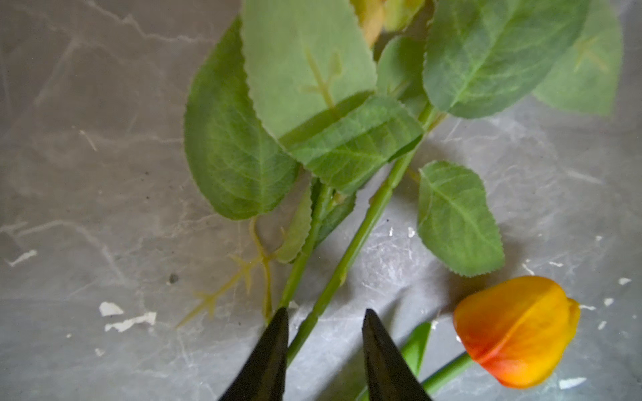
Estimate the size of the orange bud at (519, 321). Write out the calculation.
True size ≈ 4.3 cm
Endpoints: (481, 366), (553, 281)
Size in pixels = √((553 − 481)² + (366 − 281)²) = 111 px
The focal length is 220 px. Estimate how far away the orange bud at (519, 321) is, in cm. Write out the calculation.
Distance from the camera = focal length × true size / size in pixels = 220 × 4.3 / 111 = 8.5 cm
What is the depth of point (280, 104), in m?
0.062
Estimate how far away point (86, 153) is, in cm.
8.9
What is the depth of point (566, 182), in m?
0.107
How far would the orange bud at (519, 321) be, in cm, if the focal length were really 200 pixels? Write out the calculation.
Distance from the camera = focal length × true size / size in pixels = 200 × 4.3 / 111 = 7.7 cm
